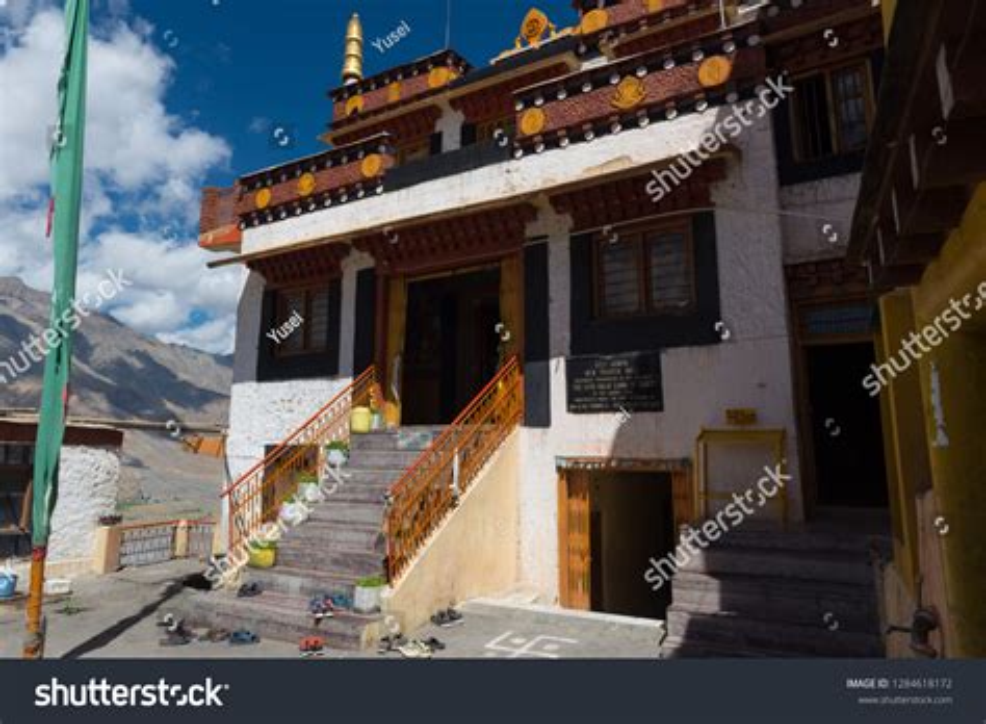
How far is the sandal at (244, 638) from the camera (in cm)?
776.2
